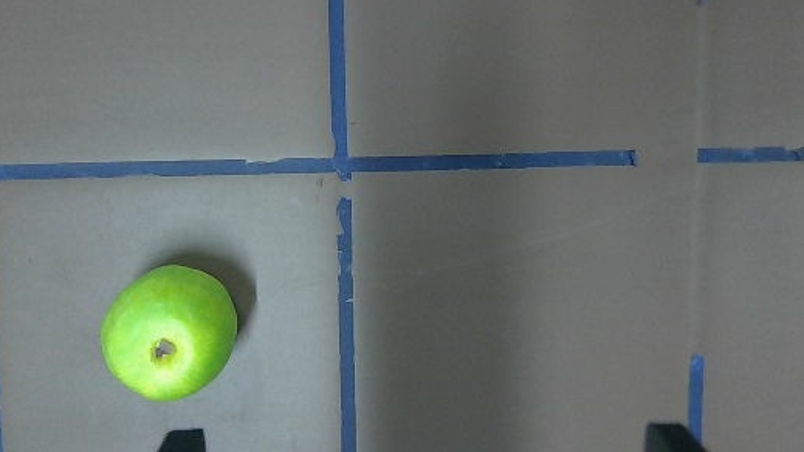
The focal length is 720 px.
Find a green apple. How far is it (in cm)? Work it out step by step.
Pixel: (169, 327)
Edges: (121, 381), (219, 284)
Span in pixels = sqrt((219 - 121)^2 + (381 - 284)^2) = 138 px
Physical span ≈ 7.9 cm
Distance = focal length * physical span / span in pixels = 720 * 7.9 / 138 = 41.2 cm
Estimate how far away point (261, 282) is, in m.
0.48
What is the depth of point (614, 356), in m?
0.50
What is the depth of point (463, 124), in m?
0.47
